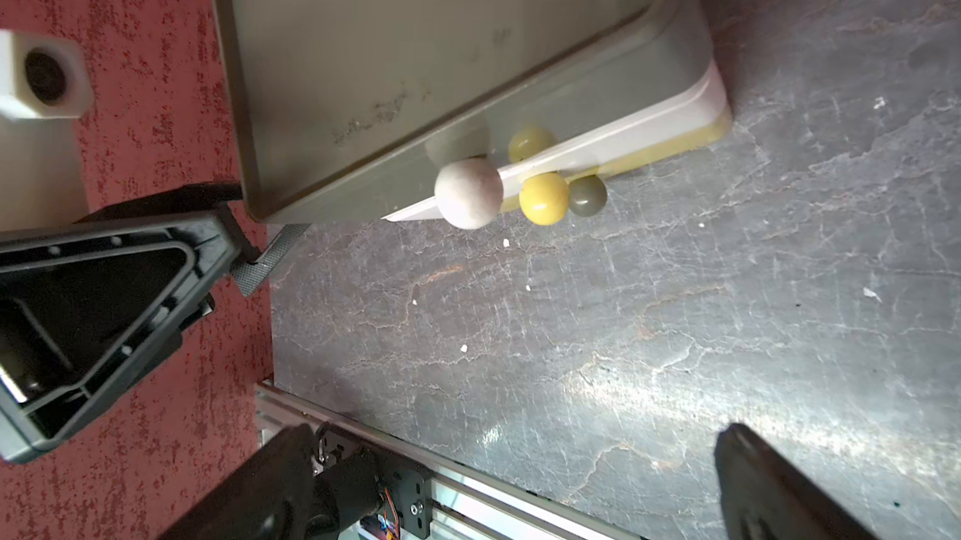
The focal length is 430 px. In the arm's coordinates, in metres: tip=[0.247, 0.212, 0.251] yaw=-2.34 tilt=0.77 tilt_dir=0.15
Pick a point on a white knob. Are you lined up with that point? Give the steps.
White knob: pixel (470, 182)
Where the gripper would land if lowered straight down: (730, 283)
Gap right in the image ≈ -0.055 m
Gap up in the image ≈ 0.058 m
Image right, in the arm's axes = (cos(yaw), sin(yaw)) = (cos(-2.34), sin(-2.34)) = (-0.696, -0.718)
Image up, in the arm's axes = (-sin(yaw), cos(yaw)) = (0.718, -0.696)
Move = gap right × image right + gap up × image up = -0.055 × (-0.696, -0.718) + 0.058 × (0.718, -0.696) = (0.080, -0.001) m
Target = tip + move = (0.247, 0.212) + (0.080, -0.001) = (0.327, 0.211) m
Distance to move = √(0.080² + (-0.001)²) = 0.080 m
Lined up (within 0.02 m)? 0.080 ≥ 0.02, so no
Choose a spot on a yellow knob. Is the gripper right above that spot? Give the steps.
Yellow knob: pixel (545, 190)
Where the gripper would land if lowered straight down: (730, 283)
Gap right in the image ≈ -0.069 m
Gap up in the image ≈ 0.057 m
Image right, in the arm's axes = (cos(yaw), sin(yaw)) = (cos(-2.34), sin(-2.34)) = (-0.696, -0.718)
Image up, in the arm's axes = (-sin(yaw), cos(yaw)) = (0.718, -0.696)
Move = gap right × image right + gap up × image up = -0.069 × (-0.696, -0.718) + 0.057 × (0.718, -0.696) = (0.089, 0.010) m
Target = tip + move = (0.247, 0.212) + (0.089, 0.010) = (0.336, 0.222) m
Distance to move = √(0.089² + 0.010²) = 0.090 m
Lined up (within 0.02 m)? 0.090 ≥ 0.02, so no
